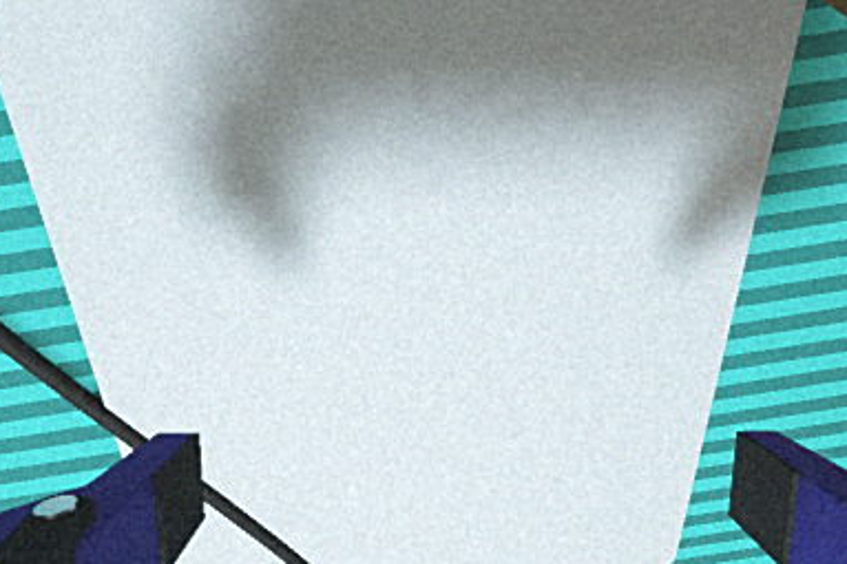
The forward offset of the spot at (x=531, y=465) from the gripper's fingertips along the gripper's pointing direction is 0.082 meters.
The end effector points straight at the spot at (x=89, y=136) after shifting 0.094 meters to the left and 0.067 meters up.
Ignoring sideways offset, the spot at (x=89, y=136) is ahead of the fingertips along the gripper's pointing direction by 0.049 meters.
